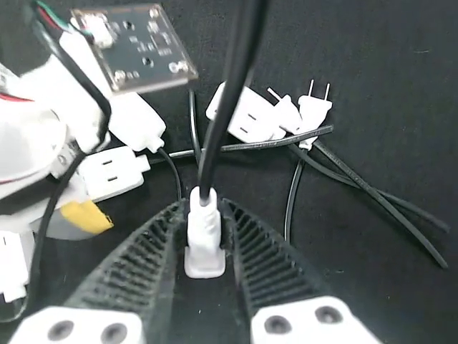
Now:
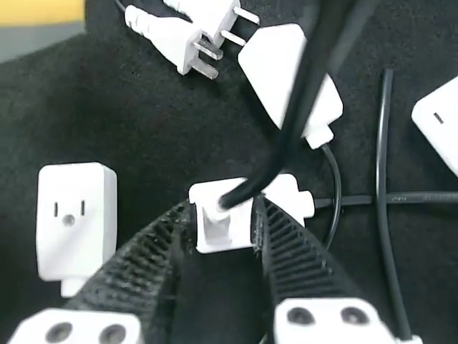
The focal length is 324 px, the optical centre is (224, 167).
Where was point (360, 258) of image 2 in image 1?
hidden
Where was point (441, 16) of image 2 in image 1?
[213, 46]
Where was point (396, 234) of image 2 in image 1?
[221, 192]
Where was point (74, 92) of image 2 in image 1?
out of view
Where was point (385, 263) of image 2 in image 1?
hidden
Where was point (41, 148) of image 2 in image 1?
out of view
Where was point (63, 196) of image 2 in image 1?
out of view
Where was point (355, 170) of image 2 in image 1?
[184, 160]
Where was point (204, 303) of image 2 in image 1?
hidden
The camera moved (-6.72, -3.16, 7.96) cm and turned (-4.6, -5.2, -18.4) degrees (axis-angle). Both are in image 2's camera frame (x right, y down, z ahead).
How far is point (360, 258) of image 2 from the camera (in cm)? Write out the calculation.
Match in image 1: hidden, so can't triangulate
Depth: about 15.7 cm
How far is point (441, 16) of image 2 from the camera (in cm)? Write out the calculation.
Match in image 1: (213, 46)
Lens distortion: small
With the camera's turn undone = (213, 46) rotated by (4.6, 5.2, 18.4) degrees = (287, 23)
Parallax in x = 287 - 441 = -154 px
Pixels from centre = 287 - 224 = 63 px
Depth = (focal length * move right - pixels from centre * move ahead) / parallax = (324 * (-6.72) - 63 * 7.96) / (-154) = (-2177.28 - 501.48) / (-154) = -2678.76 / (-154) = 17.4 cm
